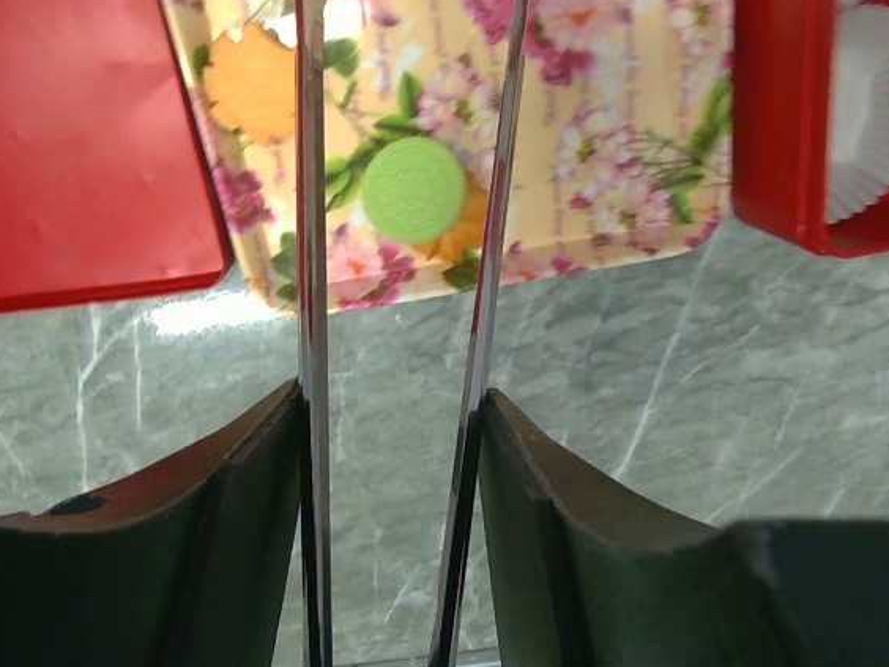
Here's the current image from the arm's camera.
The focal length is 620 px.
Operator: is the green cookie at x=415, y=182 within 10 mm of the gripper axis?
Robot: No.
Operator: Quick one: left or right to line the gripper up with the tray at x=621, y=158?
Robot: Right.
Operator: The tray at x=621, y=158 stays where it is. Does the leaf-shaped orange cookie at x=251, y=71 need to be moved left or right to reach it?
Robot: Right.
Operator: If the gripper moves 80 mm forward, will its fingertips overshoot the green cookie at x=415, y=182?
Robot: No.
